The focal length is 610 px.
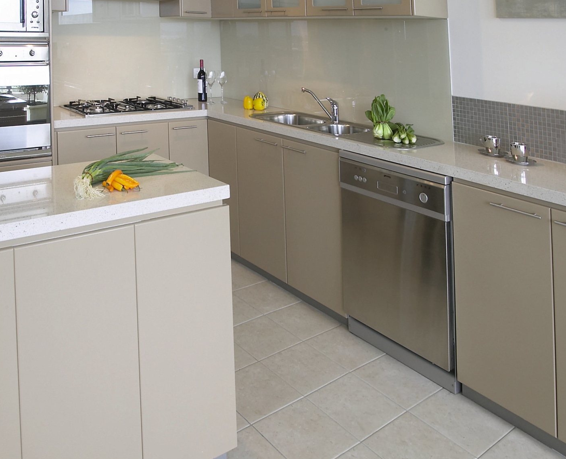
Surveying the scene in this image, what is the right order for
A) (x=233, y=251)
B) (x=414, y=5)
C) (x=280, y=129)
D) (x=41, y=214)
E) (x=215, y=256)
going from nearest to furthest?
(x=41, y=214), (x=215, y=256), (x=414, y=5), (x=280, y=129), (x=233, y=251)

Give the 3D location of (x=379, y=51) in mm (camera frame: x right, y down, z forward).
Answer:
(543, -1017, 3564)

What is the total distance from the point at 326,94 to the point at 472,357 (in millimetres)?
2037

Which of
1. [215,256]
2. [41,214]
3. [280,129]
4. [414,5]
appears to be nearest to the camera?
[41,214]

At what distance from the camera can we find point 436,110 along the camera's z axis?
10.7ft

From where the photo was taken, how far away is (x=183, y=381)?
6.50ft

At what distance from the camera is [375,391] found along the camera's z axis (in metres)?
2.74

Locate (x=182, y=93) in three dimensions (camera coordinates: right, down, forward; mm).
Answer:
(-811, -1083, 4801)

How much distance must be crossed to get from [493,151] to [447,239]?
517 millimetres

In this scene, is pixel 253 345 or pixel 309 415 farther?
pixel 253 345

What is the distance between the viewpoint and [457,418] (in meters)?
2.55

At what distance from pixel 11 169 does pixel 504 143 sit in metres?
2.63

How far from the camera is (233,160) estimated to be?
13.2 ft

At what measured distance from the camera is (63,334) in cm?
169

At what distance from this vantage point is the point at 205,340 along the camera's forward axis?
6.64ft

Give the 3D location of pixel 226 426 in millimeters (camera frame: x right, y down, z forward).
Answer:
(-205, 699, 2137)

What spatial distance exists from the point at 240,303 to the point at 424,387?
1.27m

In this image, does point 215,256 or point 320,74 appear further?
point 320,74

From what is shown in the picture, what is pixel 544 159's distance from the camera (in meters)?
2.77

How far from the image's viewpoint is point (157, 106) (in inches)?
169

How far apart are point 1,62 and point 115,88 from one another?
1156mm

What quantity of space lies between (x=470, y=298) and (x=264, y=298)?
1462 mm

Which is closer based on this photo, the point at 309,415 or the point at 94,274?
the point at 94,274
